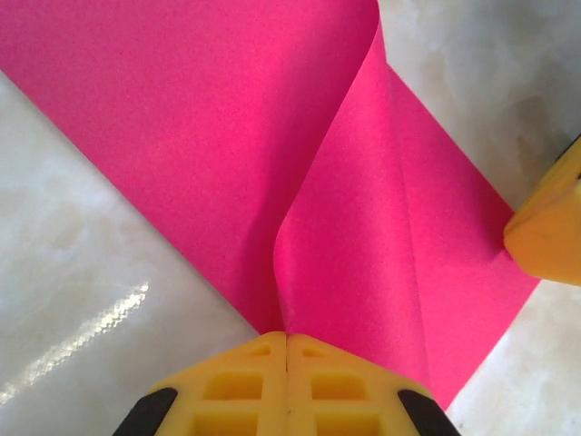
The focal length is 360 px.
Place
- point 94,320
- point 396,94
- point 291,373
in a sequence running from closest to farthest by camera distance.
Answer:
point 291,373 < point 94,320 < point 396,94

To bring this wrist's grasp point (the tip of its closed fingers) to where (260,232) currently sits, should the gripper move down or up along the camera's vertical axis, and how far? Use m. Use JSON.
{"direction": "up", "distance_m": 0.031}

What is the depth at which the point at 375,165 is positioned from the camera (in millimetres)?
113

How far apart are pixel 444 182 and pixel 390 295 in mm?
45

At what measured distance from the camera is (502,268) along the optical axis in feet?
0.413

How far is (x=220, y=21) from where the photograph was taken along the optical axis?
4.23 inches

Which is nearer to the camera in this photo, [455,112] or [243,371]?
[243,371]

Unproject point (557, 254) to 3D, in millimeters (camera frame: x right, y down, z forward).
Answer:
(76, 9, 99)

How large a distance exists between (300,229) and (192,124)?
0.044 m

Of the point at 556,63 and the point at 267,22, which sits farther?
the point at 556,63

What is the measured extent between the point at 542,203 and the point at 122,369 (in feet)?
0.406

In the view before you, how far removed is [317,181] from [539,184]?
0.262 ft

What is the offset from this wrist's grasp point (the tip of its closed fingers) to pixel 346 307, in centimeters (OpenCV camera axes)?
(1.8, -0.8, 1.5)

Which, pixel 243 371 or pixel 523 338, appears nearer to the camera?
pixel 243 371

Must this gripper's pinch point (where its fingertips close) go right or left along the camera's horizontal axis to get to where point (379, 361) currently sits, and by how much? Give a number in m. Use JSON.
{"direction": "right", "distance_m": 0.028}

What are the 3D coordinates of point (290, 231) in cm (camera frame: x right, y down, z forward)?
(0.2, 0.3, 10.9)

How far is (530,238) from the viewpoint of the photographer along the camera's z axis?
0.106 metres

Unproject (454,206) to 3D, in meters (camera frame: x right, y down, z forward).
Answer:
(0.059, -0.005, 0.123)

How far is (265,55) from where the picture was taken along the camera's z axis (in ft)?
0.361

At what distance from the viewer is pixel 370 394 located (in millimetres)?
64

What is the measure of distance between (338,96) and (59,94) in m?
0.081

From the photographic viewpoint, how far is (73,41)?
97 millimetres

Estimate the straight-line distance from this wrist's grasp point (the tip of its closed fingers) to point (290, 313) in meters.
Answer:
0.015

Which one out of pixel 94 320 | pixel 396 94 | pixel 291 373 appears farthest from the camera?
pixel 396 94

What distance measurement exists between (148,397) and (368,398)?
0.039m

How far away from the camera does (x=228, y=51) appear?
107 mm

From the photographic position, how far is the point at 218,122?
105 mm
